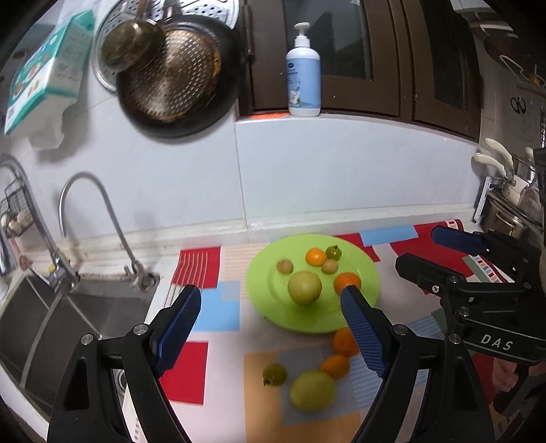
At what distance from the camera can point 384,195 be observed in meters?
0.408

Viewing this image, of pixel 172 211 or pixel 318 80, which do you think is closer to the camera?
pixel 318 80

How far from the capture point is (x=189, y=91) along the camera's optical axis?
238mm

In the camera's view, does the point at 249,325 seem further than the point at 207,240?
No

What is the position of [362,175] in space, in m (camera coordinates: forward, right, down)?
(0.380, 0.185, -0.113)

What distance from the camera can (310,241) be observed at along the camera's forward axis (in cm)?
40.7

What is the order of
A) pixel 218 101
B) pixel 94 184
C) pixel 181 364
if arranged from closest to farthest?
pixel 181 364 → pixel 218 101 → pixel 94 184

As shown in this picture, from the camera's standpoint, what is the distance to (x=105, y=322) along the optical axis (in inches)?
11.32

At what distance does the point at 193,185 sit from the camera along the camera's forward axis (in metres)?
0.366

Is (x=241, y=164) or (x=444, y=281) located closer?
(x=444, y=281)

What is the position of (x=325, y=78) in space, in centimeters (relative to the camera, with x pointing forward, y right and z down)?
(33.0, 11.2, -31.0)

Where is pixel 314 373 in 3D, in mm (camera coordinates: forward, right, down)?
(178, 46, 147)

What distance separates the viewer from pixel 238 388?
0.197 meters

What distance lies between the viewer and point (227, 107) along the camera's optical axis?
0.285 m

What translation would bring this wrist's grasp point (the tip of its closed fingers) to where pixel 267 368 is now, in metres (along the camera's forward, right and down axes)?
(0.072, -0.003, 0.122)

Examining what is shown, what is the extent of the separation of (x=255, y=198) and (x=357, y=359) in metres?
0.319

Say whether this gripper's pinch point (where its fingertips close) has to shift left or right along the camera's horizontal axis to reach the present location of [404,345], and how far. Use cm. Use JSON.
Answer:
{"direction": "right", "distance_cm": 5.1}

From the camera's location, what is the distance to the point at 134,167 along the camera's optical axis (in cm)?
33.0

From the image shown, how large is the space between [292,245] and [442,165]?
16.86 inches

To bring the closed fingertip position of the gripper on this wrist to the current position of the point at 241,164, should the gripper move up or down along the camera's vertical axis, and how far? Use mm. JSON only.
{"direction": "up", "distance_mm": 154}

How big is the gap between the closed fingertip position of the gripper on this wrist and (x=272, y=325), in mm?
177

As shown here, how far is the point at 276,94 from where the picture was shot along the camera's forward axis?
0.344 meters

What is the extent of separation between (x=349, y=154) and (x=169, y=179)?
0.342 meters

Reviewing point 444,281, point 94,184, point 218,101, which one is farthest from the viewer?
point 94,184

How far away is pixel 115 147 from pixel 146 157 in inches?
3.06

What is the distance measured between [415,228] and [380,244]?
0.396 feet

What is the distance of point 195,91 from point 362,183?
0.347 m
